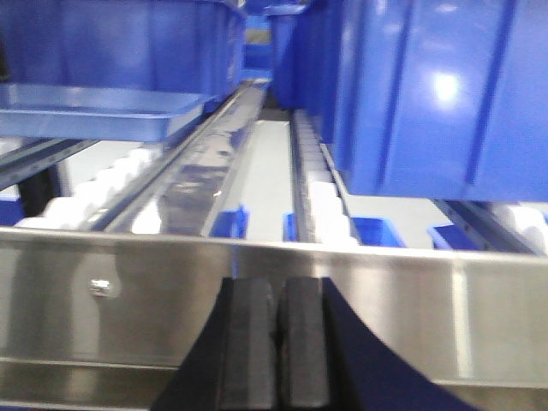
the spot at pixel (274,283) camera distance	7.9 inches
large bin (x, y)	(437,95)
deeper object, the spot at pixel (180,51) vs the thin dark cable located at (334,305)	Not in view
